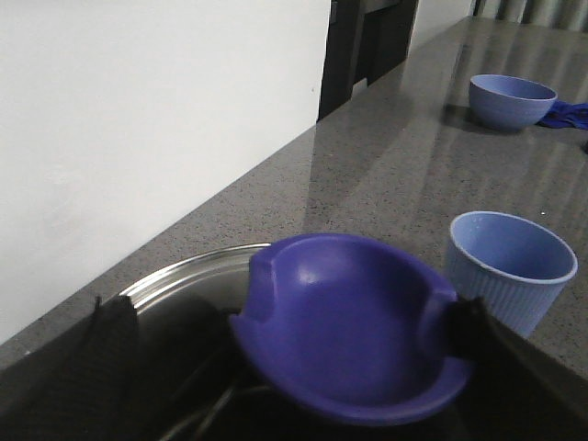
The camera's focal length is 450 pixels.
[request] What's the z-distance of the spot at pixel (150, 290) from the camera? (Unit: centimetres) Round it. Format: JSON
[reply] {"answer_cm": 24}
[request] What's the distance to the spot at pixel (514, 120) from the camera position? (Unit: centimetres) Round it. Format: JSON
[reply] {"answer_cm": 78}
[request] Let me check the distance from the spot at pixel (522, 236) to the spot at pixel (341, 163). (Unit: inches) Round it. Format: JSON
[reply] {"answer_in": 13}
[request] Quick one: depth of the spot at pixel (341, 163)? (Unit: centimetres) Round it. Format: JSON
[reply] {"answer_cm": 64}
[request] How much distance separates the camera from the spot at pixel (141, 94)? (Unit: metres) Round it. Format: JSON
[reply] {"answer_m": 0.38}
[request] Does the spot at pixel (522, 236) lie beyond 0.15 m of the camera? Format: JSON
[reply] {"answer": true}
